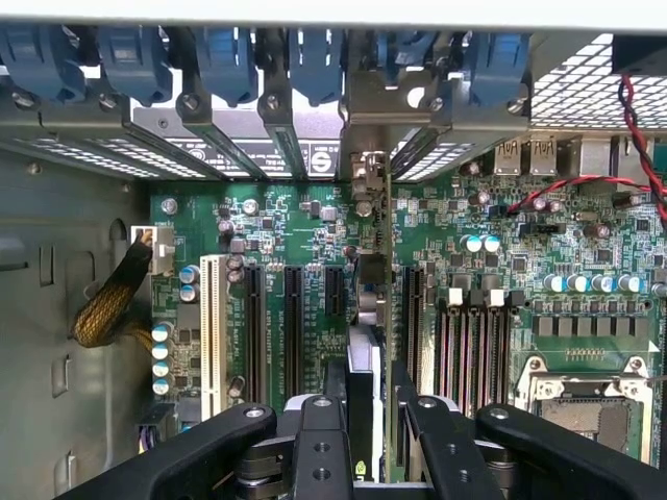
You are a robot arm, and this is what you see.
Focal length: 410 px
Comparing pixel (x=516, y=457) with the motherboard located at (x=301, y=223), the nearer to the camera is pixel (x=516, y=457).
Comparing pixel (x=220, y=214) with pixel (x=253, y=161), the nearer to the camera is pixel (x=253, y=161).
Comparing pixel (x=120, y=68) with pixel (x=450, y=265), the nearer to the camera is pixel (x=120, y=68).
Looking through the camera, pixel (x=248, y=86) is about 9.3 cm away.
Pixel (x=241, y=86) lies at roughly 9.2 cm from the camera.
